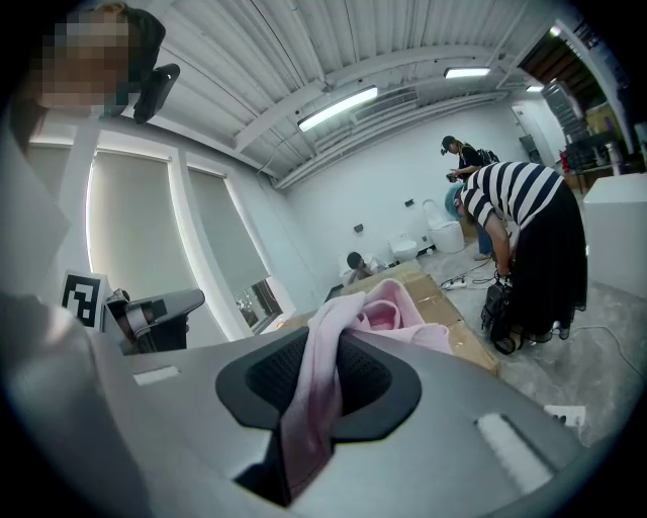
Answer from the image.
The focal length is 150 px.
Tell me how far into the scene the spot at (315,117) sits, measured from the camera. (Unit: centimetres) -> 149
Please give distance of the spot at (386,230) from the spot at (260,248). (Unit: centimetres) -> 218
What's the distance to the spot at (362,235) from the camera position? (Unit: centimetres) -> 284
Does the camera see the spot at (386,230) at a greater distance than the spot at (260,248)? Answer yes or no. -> yes
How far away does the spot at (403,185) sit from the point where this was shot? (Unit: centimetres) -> 248
